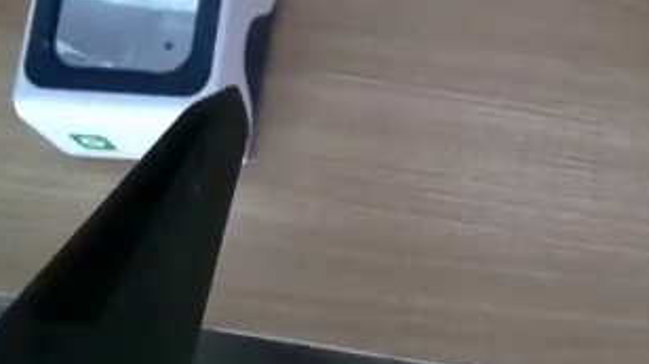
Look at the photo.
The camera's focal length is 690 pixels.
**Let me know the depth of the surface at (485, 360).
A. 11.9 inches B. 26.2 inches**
A

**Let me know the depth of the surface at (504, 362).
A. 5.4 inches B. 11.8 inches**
B

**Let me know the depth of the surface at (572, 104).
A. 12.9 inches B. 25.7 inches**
A

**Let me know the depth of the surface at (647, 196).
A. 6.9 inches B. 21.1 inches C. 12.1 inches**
C

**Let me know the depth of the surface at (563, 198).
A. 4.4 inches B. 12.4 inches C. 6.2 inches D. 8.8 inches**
B

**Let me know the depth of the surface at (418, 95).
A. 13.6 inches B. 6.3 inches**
A

